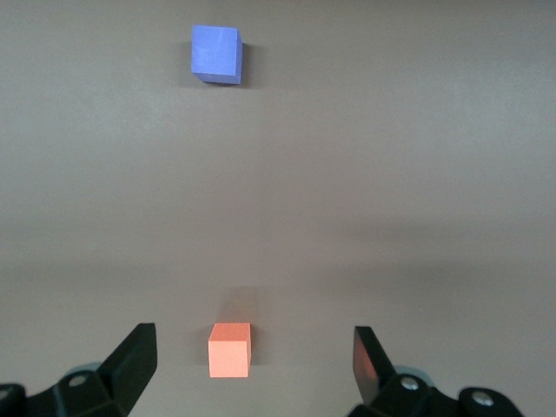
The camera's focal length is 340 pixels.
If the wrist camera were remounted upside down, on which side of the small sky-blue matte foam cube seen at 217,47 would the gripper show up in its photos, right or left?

left

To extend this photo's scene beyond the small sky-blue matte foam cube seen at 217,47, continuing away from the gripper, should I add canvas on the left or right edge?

left

